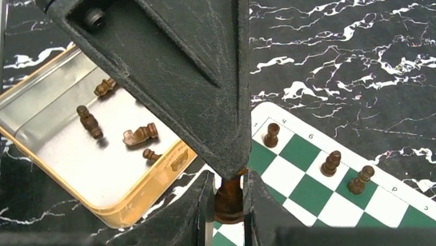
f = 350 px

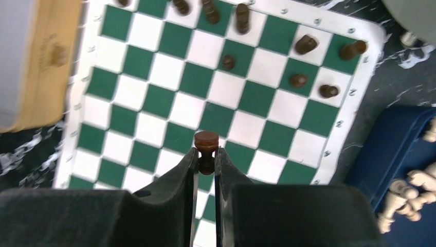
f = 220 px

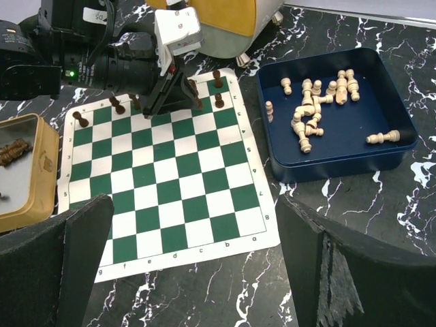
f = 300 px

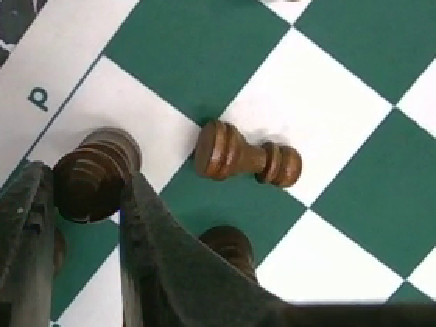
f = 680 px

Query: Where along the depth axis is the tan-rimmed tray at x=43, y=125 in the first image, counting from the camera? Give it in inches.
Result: 16.3
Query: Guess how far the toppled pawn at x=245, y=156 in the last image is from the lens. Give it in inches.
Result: 7.2
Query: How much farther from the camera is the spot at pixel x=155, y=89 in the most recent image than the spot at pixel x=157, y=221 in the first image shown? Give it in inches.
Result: 3.8
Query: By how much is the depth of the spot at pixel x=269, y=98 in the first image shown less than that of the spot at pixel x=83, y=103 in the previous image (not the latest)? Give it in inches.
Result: 5.2
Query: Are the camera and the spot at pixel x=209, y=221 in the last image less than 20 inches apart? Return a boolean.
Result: True
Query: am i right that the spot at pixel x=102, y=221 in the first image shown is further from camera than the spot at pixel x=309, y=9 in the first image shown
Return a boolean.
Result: False
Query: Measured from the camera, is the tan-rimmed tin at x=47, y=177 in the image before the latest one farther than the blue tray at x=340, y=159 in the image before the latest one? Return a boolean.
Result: True
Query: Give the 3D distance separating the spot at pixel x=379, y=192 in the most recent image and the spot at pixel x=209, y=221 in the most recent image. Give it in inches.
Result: 1.9
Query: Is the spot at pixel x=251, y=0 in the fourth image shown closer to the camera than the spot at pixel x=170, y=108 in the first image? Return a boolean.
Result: False
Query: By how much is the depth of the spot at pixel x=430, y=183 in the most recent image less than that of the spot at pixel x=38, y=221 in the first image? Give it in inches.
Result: 6.1
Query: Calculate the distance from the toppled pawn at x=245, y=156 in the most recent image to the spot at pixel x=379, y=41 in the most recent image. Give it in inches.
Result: 1.9
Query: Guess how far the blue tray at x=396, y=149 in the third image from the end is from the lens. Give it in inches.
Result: 8.0
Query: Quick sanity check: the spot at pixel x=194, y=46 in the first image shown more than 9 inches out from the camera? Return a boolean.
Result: False
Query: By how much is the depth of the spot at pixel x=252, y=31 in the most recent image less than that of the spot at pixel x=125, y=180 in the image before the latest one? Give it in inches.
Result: 11.3
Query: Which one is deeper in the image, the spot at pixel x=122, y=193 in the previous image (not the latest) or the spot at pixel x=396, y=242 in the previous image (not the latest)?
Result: spot at pixel x=122, y=193 in the previous image (not the latest)
